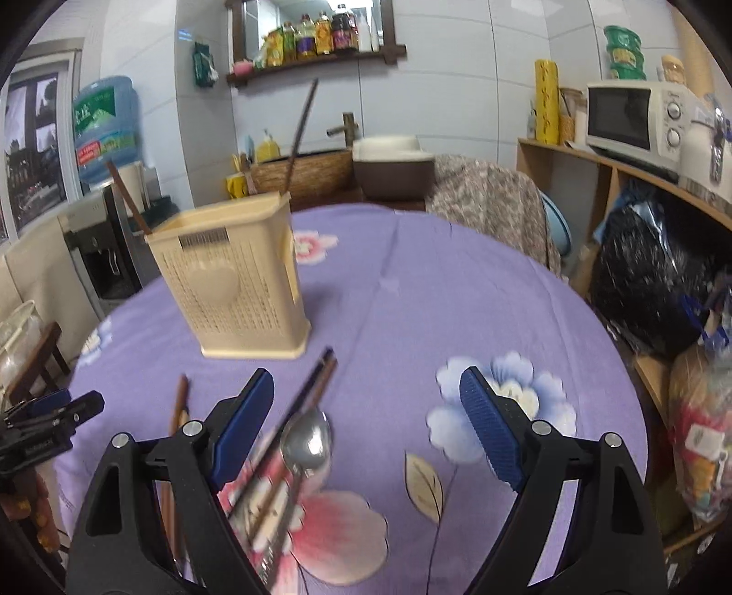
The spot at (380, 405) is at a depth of 23 cm.
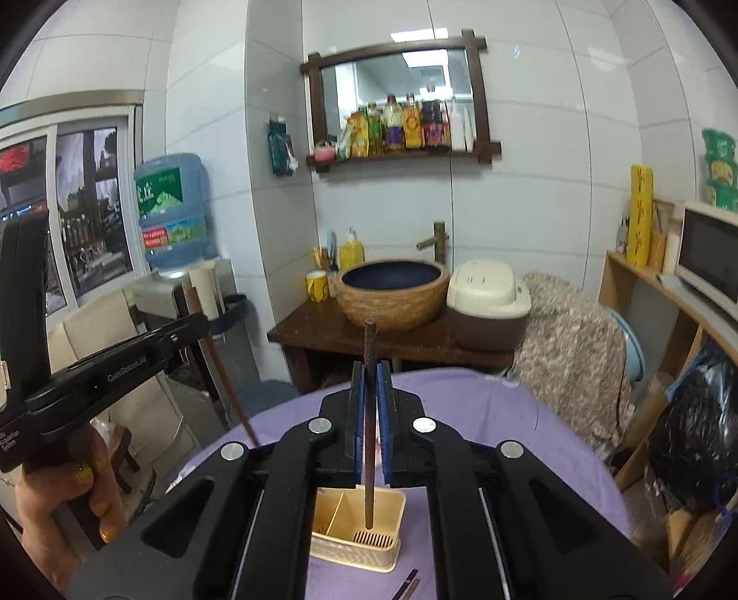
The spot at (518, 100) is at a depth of 78 cm.
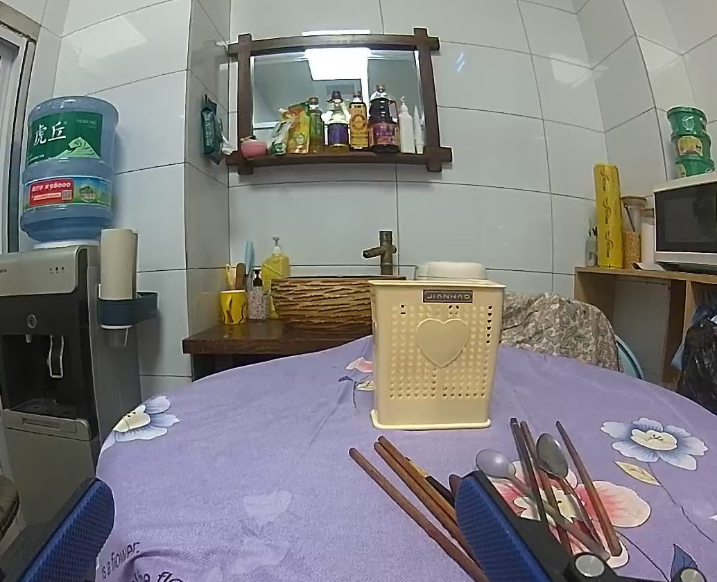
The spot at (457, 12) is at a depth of 143 cm.
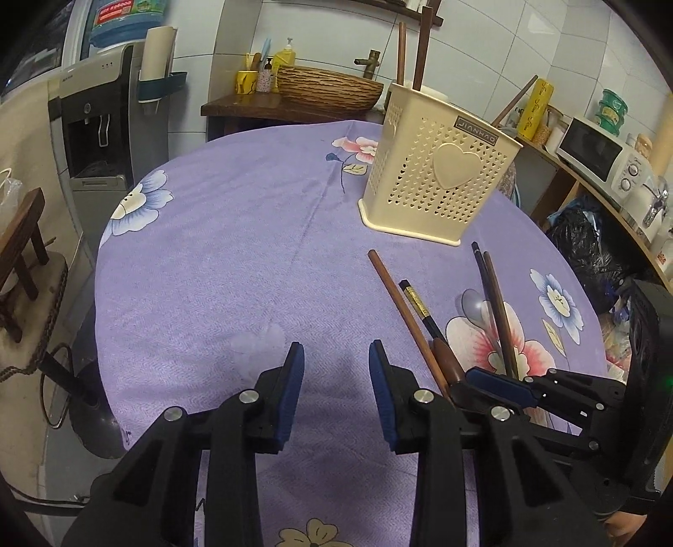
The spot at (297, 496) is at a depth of 10 cm.
